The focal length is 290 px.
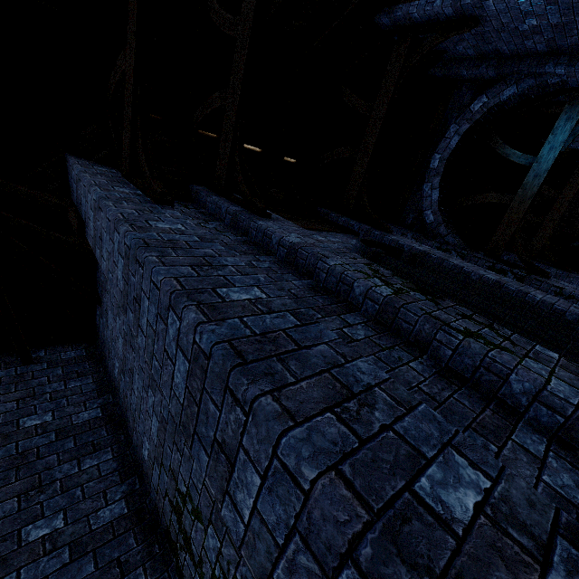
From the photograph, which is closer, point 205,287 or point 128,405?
point 205,287

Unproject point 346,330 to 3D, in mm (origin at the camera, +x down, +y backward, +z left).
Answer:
(362, -2549, -498)

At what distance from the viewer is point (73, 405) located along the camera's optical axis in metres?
4.46

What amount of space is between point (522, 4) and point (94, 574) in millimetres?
10091

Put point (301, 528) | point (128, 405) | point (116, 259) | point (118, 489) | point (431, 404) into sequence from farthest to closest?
1. point (128, 405)
2. point (118, 489)
3. point (116, 259)
4. point (431, 404)
5. point (301, 528)

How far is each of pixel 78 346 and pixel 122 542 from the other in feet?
12.0

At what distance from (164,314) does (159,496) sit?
260 cm

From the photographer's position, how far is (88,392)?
4.74 m

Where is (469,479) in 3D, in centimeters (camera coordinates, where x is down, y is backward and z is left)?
(71, -109, -67)

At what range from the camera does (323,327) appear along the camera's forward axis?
186 cm

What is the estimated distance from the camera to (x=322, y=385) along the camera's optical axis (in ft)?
4.41

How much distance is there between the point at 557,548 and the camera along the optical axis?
0.93 m

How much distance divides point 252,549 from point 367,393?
83cm

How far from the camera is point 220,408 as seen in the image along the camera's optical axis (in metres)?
1.39

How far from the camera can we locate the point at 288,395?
1.23 m

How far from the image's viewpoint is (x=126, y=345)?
155 inches

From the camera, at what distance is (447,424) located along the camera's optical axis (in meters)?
1.33

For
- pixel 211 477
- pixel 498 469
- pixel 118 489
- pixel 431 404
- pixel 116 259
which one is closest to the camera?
pixel 498 469

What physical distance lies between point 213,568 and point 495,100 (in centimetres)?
1083

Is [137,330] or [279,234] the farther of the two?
[279,234]

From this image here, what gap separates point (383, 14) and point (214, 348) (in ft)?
28.6

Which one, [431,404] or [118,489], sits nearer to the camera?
[431,404]

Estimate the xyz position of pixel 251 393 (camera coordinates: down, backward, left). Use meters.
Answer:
(0.43, -1.20, 0.16)
